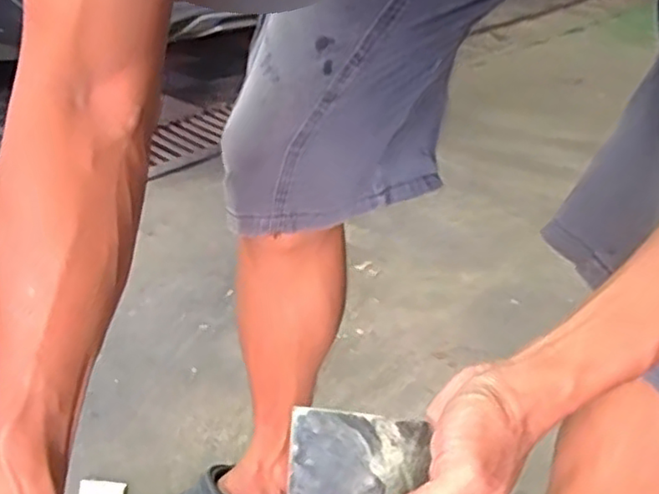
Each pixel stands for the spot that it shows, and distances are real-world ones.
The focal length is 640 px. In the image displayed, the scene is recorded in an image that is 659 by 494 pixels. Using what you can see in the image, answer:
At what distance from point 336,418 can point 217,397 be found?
558 millimetres

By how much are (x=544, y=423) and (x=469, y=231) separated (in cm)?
111.9

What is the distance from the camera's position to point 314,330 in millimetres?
629

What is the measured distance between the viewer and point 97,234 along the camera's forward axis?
0.331 m

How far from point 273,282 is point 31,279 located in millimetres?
293

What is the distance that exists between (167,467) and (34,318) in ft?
1.806

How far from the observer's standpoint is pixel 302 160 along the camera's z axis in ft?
1.750

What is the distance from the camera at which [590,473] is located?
54.5 cm

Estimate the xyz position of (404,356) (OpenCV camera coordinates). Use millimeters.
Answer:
(113, 185, 1108)

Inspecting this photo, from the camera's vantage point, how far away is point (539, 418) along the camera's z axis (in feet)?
1.245

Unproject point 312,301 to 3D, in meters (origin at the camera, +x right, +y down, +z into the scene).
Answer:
(-0.020, 0.052, 0.614)

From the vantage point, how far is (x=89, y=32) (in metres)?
0.297

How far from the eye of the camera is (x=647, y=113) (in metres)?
0.604

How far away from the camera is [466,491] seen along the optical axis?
0.350 metres

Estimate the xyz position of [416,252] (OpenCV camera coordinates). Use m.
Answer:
(0.158, 0.018, 1.380)

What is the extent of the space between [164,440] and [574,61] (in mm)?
2086

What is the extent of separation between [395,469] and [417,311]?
84.2 centimetres

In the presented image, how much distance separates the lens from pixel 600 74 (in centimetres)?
250.2
